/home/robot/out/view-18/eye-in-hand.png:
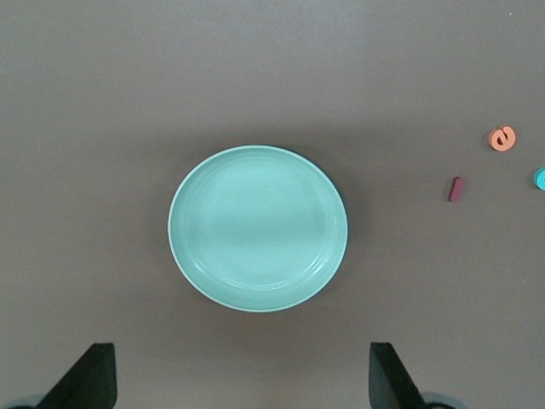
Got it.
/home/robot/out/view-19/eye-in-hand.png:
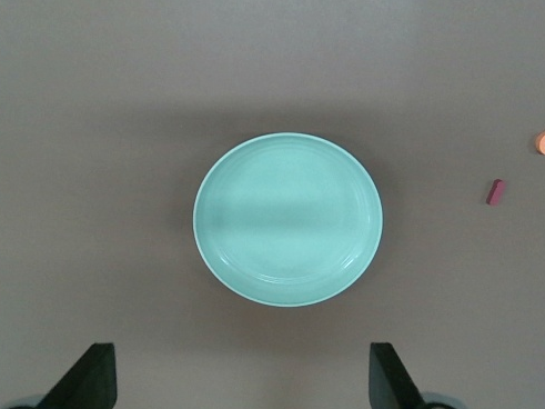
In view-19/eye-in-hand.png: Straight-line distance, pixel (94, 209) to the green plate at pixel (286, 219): 8.4 in.
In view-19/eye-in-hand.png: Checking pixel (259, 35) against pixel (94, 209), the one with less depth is pixel (259, 35).
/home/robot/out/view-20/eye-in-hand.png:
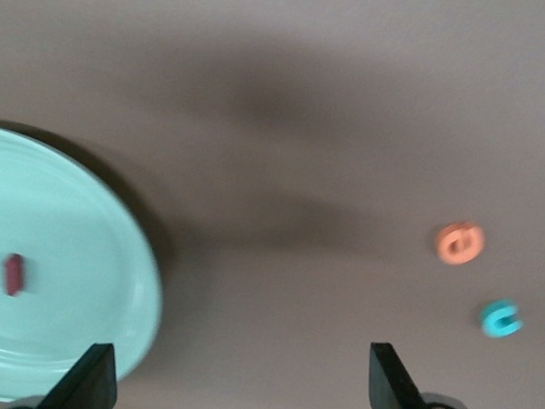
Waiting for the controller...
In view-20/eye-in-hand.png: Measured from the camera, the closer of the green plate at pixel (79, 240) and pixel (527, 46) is pixel (527, 46).
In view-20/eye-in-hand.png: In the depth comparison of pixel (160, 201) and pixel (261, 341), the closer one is pixel (160, 201).
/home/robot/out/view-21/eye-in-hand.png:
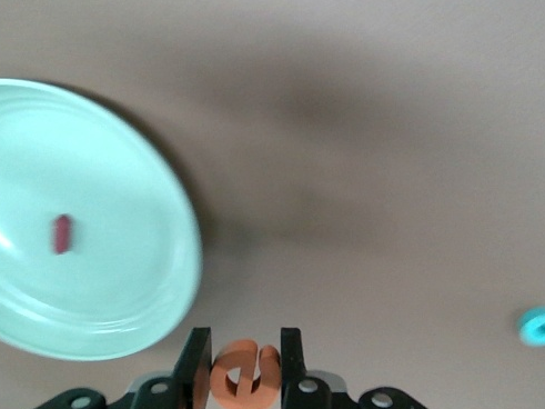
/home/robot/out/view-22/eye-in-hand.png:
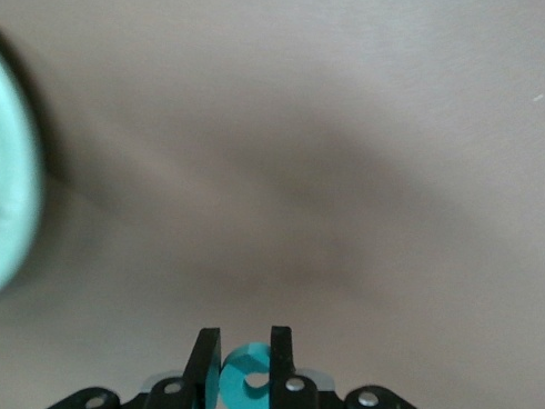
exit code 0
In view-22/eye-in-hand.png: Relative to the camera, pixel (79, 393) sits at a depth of 4.4 in.
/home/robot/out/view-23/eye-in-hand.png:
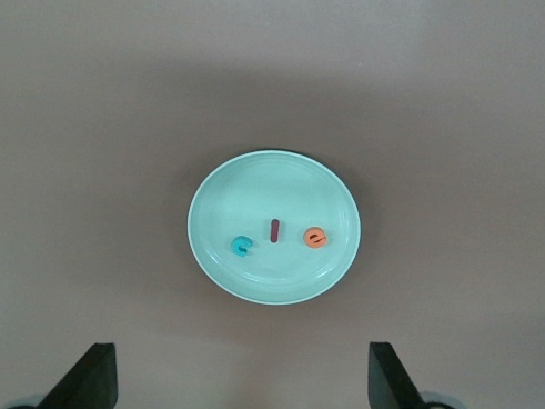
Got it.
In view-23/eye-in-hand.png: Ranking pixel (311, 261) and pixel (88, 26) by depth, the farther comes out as pixel (311, 261).
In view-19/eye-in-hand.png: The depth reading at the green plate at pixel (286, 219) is 18.5 in.
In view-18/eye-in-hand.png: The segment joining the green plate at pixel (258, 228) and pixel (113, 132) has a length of 7.5 in.
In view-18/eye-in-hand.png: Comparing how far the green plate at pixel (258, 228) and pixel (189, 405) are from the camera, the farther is pixel (189, 405).
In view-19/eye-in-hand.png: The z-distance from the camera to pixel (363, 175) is 16.9 in.
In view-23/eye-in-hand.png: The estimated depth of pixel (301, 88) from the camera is 17.7 in.
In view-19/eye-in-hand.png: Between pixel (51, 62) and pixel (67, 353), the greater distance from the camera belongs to pixel (67, 353).
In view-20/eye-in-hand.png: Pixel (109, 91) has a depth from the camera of 9.1 in.
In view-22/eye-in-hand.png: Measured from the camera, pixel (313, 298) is 9.7 in away.
